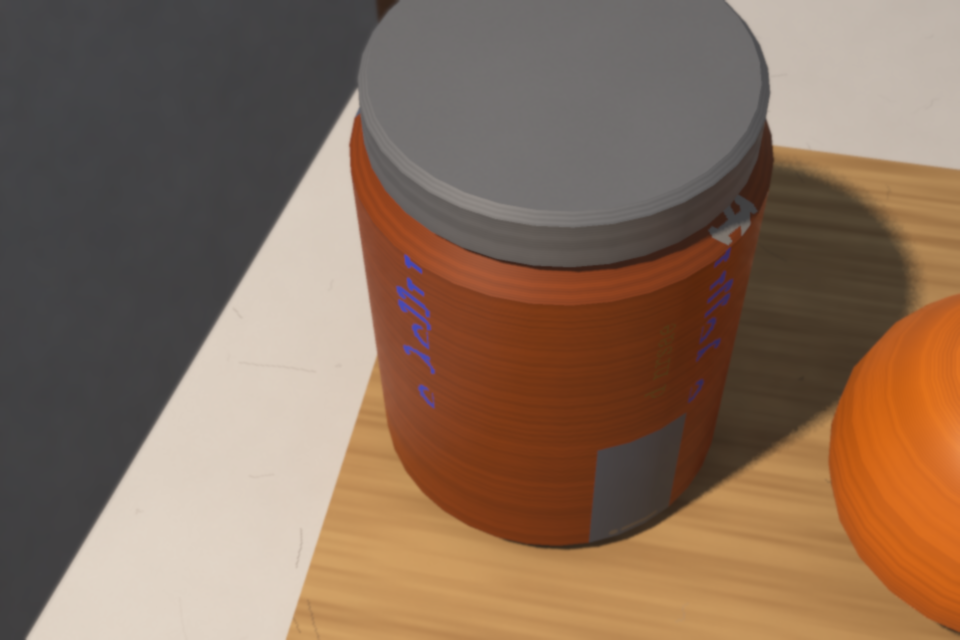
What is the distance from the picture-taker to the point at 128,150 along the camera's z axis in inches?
24.86

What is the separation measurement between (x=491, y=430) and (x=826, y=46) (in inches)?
8.87

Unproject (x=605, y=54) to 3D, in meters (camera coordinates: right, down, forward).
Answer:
(0.025, -0.052, 0.252)

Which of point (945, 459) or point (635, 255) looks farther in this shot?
point (945, 459)

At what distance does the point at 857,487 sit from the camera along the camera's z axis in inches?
11.05

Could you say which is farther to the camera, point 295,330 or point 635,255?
point 295,330

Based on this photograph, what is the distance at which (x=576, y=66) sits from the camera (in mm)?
250

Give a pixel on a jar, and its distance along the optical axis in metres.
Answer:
[558,248], 0.233 metres

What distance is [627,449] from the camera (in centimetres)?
28.5

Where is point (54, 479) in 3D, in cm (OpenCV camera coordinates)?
(-21.4, 8.0, 64.5)

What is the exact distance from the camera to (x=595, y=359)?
0.835 feet

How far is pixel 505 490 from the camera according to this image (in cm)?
29.8

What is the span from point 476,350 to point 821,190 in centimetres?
17.8

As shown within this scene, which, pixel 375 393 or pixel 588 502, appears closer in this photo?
pixel 588 502

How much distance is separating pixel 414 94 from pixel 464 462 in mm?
91

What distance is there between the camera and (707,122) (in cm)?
24.0

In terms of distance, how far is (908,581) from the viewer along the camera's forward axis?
0.908ft
